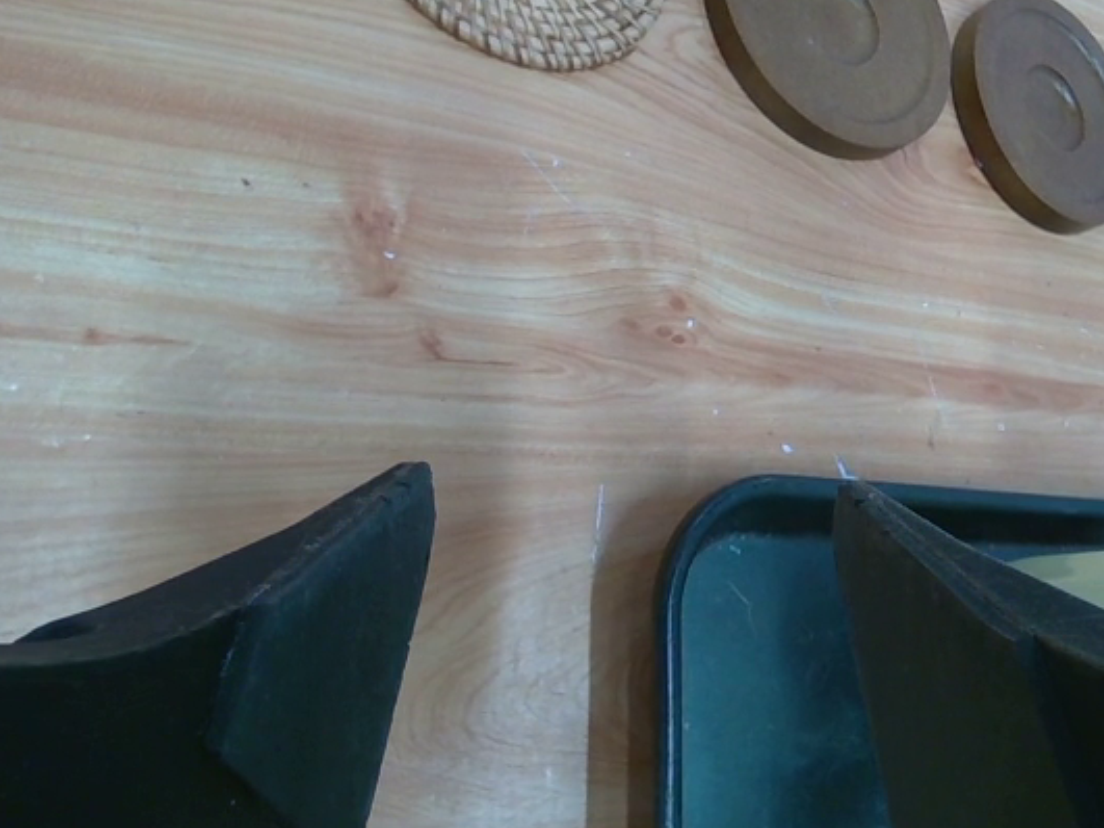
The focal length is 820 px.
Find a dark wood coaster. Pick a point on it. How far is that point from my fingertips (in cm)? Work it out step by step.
Where the fingertips would meet: pixel (630, 493), depth ≈ 14.9 cm
Dark wood coaster: pixel (1040, 94), depth ≈ 35.0 cm
Forward = object depth - fingertip depth = 35.0 - 14.9 = 20.1 cm
Right of the fingertips ≈ 17.7 cm
Down from the fingertips ≈ -14.8 cm
Total distance = sqrt(forward^2 + right^2 + down^2) = sqrt(20.1^2 + 17.7^2 + (-14.8)^2) = 30.6 cm
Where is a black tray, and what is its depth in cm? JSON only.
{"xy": [772, 795], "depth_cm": 23.4}
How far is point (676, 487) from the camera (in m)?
0.240
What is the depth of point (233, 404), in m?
0.190
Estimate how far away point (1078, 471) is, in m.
0.326
